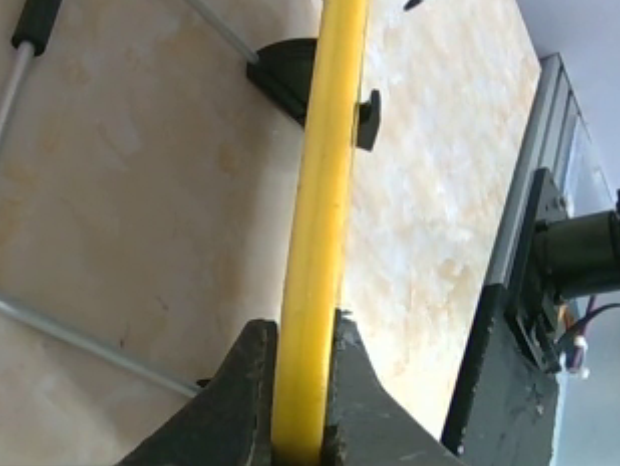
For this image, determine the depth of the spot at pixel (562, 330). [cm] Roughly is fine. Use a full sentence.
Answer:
Along the camera's viewing axis, the spot at pixel (562, 330) is 63 cm out.
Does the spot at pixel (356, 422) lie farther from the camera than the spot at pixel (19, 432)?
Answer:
no
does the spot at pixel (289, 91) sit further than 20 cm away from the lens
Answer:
yes
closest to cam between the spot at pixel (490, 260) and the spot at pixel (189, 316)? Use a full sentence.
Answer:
The spot at pixel (490, 260) and the spot at pixel (189, 316) differ in depth, and the closer of them is the spot at pixel (189, 316).
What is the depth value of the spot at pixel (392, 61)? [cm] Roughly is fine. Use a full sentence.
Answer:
The depth at the spot at pixel (392, 61) is 47 cm.
